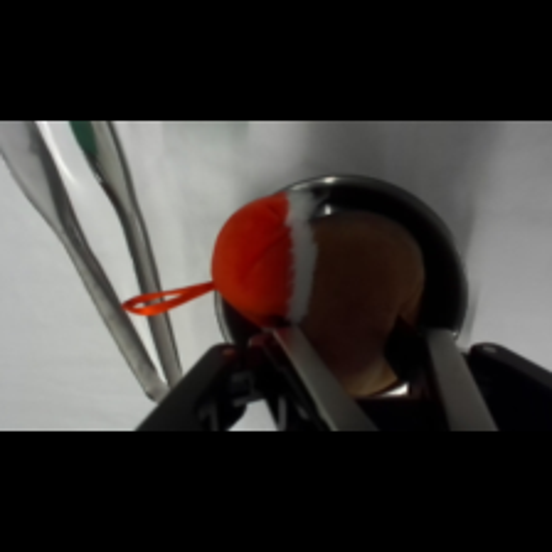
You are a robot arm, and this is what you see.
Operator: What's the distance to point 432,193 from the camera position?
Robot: 18.1 cm
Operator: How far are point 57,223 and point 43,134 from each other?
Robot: 5.9 cm
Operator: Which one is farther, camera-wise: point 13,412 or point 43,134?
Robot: Point 13,412
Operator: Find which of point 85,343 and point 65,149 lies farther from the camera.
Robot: Point 85,343
